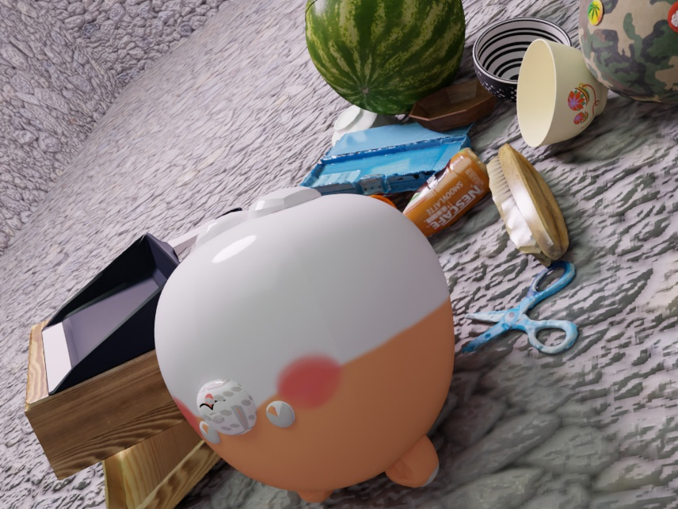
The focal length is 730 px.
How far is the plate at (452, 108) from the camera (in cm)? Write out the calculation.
Opposite edges: (420, 124), (488, 90)
Physical span across the line of sight ≈ 10.3 cm
Span in the image = √((488 - 420)² + (124 - 90)²) = 76 px
Distance from the camera = focal length · physical span / span in the image = 730 · 10.3 / 76 = 98.9 cm
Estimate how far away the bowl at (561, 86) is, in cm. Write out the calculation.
Opposite edges: (542, 39), (542, 146)
Physical span across the line of sight ≈ 11.9 cm
Span in the image = 146 - 39 = 107 px
Distance from the camera = focal length · physical span / span in the image = 730 · 11.9 / 107 = 81.2 cm
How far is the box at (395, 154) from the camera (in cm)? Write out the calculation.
Opposite edges: (317, 162), (470, 147)
Physical span across the line of sight ≈ 21.1 cm
Span in the image = √((470 - 317)² + (162 - 147)²) = 154 px
Distance from the camera = focal length · physical span / span in the image = 730 · 21.1 / 154 = 100.0 cm
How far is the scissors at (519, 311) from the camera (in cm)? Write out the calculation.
Opposite edges: (465, 345), (572, 344)
Physical span across the line of sight ≈ 10.2 cm
Span in the image = √((572 - 465)² + (345 - 344)²) = 107 px
Distance from the camera = focal length · physical span / span in the image = 730 · 10.2 / 107 = 69.6 cm
